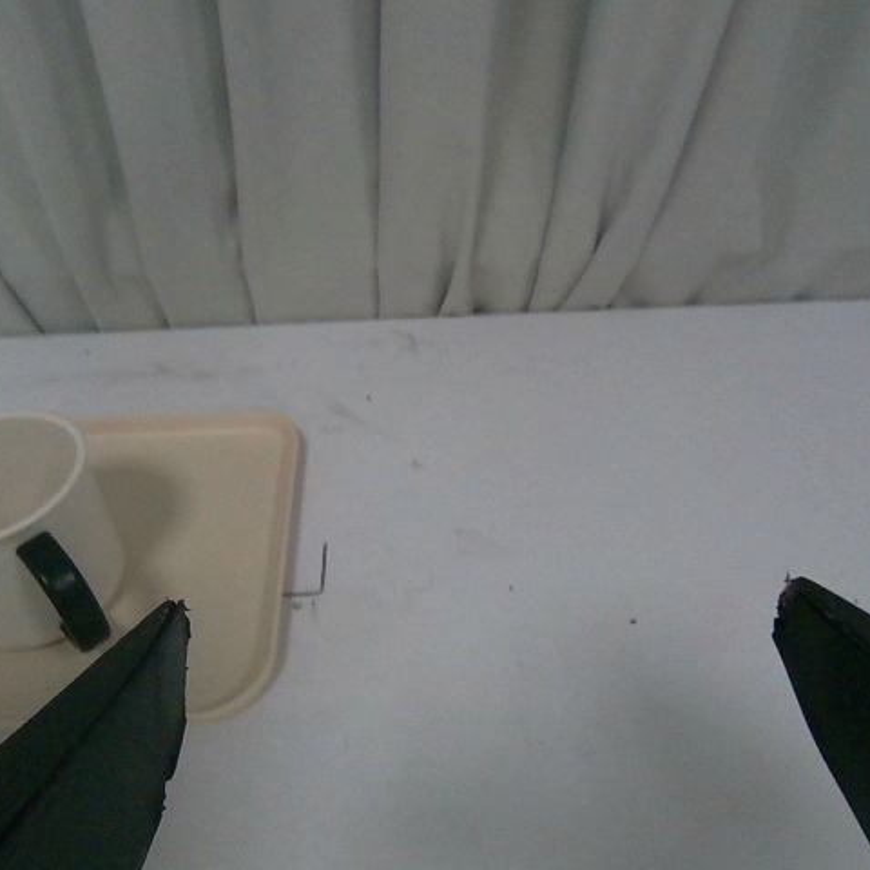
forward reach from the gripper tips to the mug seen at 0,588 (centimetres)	16.8
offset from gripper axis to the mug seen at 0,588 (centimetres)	18.4 left, 14.6 down
